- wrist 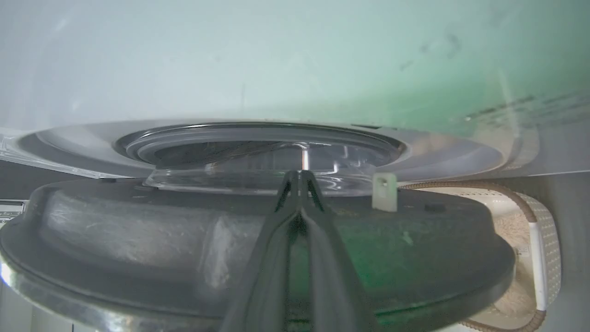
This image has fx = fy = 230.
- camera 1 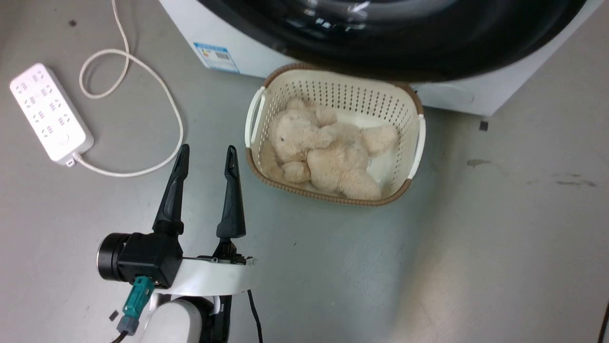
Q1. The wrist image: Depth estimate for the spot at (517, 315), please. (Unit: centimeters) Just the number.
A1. 31.3

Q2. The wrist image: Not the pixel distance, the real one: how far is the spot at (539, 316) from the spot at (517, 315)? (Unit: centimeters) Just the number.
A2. 3.6

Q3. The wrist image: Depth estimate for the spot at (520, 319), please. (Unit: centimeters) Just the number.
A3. 30.7

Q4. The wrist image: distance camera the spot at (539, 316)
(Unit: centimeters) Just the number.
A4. 28.2

